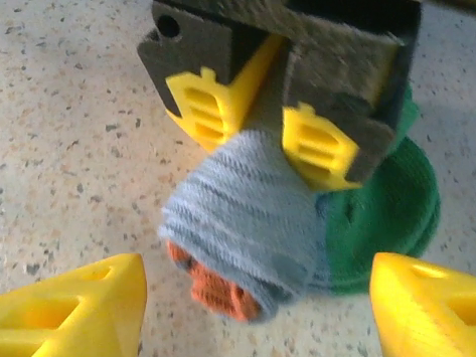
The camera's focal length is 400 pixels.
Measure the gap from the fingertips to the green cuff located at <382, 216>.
It measures 3.5 in.

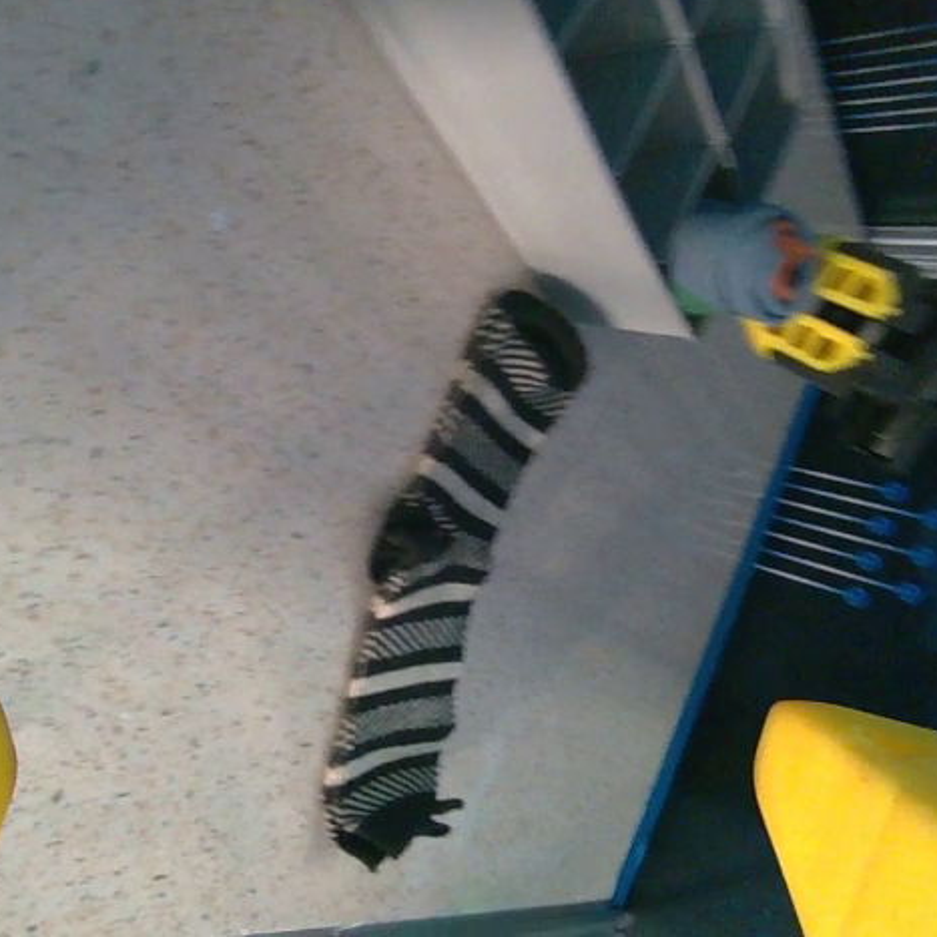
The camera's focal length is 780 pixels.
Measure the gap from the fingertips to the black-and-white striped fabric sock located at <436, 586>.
It measures 12.4 in.

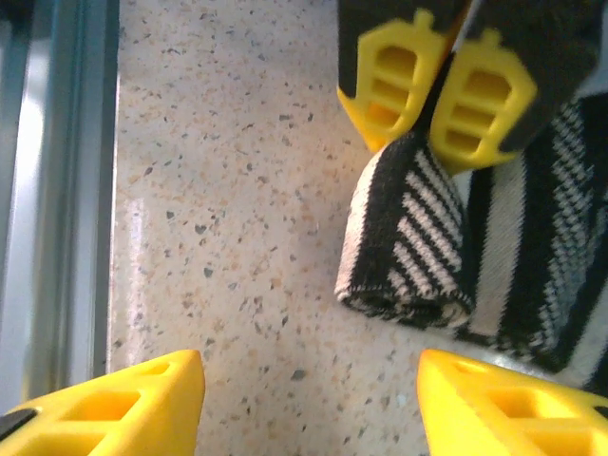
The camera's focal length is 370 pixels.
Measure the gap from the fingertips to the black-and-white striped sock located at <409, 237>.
It measures 1.7 in.

